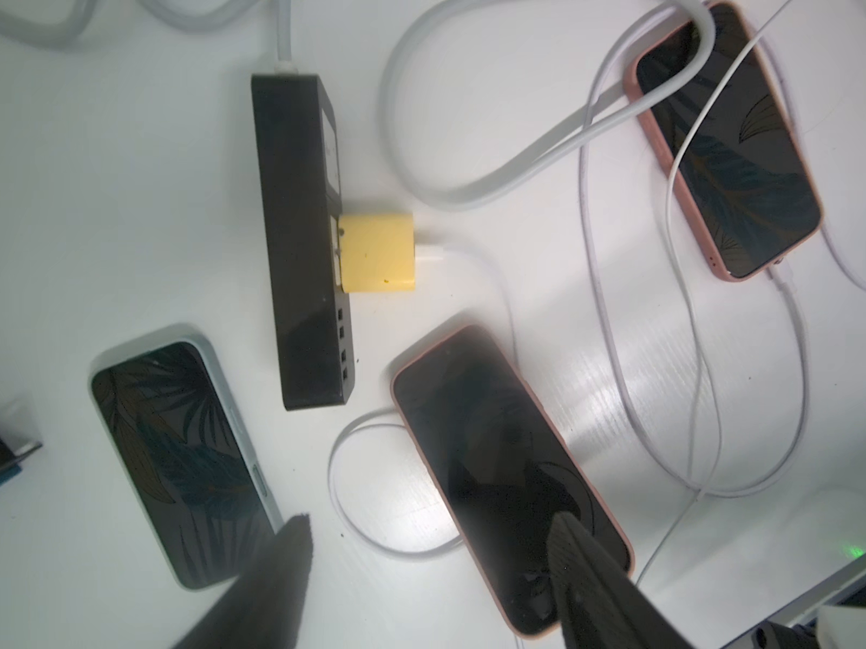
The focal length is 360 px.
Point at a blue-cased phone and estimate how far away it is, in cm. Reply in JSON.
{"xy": [179, 461], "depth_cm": 22.5}
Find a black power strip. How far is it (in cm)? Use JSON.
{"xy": [298, 242], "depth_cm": 17.7}
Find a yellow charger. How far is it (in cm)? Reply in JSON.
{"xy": [376, 252], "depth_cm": 20.1}
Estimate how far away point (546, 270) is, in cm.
23.5
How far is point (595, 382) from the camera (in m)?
0.245
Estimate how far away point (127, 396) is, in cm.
21.8
